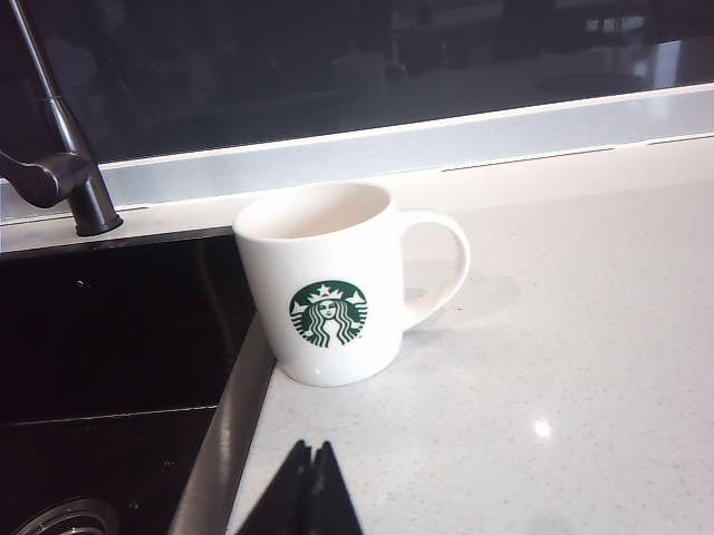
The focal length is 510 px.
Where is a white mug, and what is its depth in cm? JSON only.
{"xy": [318, 245], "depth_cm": 23.3}
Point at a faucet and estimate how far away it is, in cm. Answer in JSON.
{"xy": [68, 175], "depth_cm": 50.7}
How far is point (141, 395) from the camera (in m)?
0.54
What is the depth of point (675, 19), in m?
0.53
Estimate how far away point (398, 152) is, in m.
0.58
